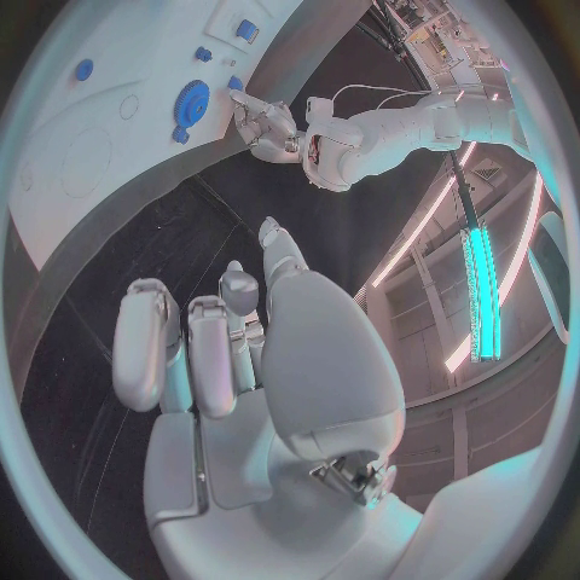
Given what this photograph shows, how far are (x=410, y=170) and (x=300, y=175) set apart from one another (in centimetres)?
85.3

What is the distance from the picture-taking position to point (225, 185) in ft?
2.967

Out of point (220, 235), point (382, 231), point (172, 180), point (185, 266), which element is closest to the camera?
point (172, 180)

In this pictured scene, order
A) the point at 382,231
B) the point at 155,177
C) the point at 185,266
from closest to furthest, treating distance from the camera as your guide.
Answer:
the point at 155,177 < the point at 185,266 < the point at 382,231

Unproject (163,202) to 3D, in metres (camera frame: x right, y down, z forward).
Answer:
(-0.624, -0.362, 0.664)

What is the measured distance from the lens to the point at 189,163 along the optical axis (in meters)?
0.267

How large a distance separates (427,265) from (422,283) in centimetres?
27.2

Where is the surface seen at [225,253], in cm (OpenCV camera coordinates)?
(-33.5, -16.7, 88.9)

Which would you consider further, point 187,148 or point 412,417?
point 412,417

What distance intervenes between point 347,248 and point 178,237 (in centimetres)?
114.5

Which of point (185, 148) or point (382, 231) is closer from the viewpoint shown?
point (185, 148)

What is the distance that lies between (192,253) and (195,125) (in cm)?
65.4

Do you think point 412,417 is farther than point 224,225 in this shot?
Yes

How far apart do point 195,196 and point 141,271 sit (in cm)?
44.0

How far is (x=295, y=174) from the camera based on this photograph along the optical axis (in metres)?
0.918

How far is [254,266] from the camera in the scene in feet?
3.310

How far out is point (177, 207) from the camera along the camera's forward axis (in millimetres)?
717

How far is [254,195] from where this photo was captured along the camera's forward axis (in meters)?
0.961

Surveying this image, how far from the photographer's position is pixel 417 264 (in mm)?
2217

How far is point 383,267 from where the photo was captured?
7.277ft

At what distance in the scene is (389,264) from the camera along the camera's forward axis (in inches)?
84.96

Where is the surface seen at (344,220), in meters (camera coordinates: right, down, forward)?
(0.439, -0.398, 1.088)

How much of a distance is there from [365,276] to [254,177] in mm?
1103
